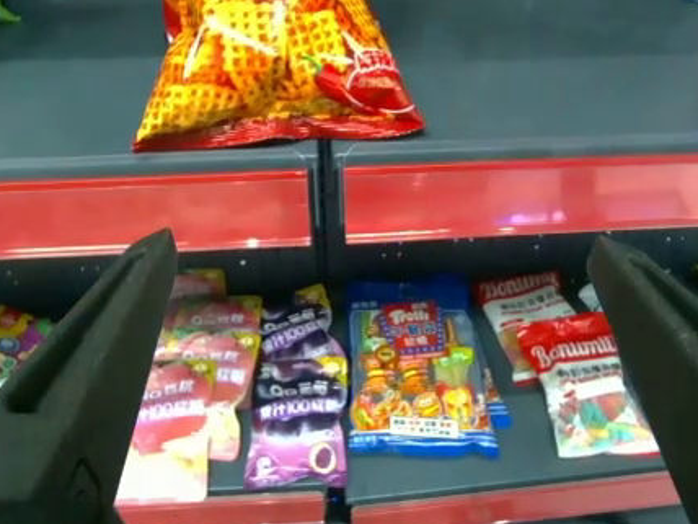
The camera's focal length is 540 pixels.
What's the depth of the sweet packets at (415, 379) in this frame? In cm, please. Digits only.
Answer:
58.9
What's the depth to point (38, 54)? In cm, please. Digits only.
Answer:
35.9
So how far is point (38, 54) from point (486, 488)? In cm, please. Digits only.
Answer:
53.2
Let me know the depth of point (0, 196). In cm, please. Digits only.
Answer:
25.8
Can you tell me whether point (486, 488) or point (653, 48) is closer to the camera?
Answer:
point (653, 48)
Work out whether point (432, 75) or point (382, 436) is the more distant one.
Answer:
point (382, 436)
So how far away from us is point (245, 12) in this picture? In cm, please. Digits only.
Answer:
24.1
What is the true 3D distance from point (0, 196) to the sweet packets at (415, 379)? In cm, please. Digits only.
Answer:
43.8
